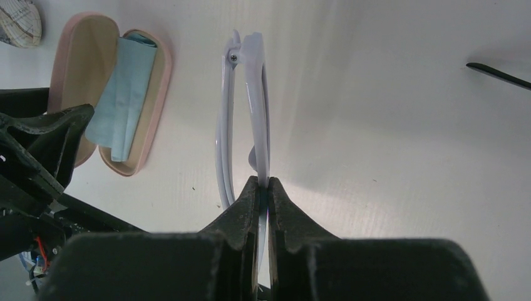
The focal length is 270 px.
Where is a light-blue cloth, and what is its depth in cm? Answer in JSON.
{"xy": [111, 128], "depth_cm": 28.9}
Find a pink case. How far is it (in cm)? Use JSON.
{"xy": [85, 56], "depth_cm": 23.6}
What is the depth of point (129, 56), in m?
0.26
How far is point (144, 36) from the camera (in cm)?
26.3
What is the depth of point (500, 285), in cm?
18.8
